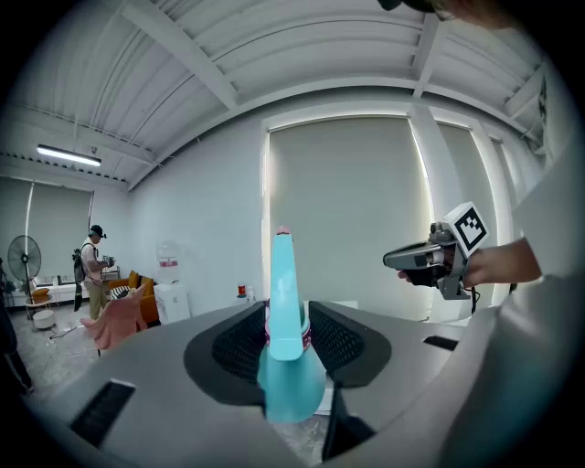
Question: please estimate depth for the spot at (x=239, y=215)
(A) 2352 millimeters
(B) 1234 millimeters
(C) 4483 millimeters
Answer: B

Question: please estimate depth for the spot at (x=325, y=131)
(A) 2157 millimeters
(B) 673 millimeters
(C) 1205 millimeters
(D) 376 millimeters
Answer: C

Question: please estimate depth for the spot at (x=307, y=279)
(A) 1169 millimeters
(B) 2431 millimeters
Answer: A

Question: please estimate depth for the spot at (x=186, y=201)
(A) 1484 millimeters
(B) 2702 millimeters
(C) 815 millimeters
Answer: A

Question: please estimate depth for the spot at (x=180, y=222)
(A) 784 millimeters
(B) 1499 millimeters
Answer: B

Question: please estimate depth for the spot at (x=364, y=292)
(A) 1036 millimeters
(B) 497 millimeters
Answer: A

